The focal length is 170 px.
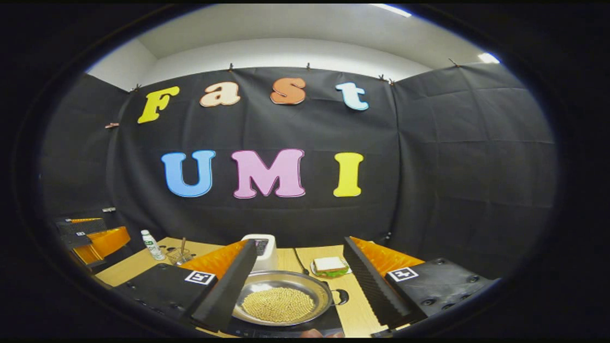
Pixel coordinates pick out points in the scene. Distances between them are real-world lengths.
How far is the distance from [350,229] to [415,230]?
0.404 meters

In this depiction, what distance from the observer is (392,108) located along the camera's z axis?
32.23 inches

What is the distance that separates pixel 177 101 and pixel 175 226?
2.823ft

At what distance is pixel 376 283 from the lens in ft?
0.199

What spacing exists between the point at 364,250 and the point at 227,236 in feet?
2.738

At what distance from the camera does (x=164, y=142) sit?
25.86 inches

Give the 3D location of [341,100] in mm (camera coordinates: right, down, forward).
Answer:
(197, -431, 778)

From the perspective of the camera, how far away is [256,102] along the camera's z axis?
722mm

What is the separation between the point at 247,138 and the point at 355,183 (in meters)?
0.580

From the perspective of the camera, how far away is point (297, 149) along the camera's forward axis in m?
0.758

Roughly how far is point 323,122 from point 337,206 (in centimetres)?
47.4

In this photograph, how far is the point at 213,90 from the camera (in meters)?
0.689

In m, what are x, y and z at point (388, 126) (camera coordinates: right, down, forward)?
(0.480, -0.298, 0.819)

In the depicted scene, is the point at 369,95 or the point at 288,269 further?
the point at 369,95

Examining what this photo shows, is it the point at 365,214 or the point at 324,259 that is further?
the point at 365,214

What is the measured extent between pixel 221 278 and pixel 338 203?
0.775 m

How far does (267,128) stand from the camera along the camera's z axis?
73.7 cm

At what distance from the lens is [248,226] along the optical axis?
0.746m

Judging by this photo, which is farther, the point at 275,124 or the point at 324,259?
the point at 275,124

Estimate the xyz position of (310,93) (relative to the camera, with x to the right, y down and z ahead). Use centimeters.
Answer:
(3.1, -45.9, 75.5)

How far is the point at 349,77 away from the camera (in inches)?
30.56
